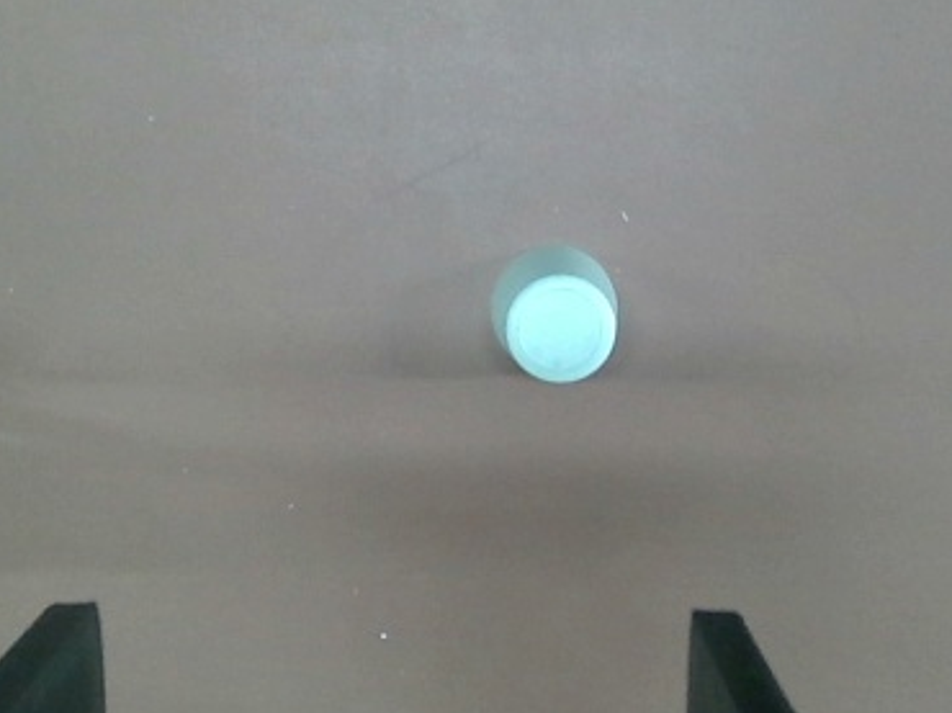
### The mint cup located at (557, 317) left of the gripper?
nope

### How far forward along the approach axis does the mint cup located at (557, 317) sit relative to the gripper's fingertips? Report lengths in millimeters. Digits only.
343

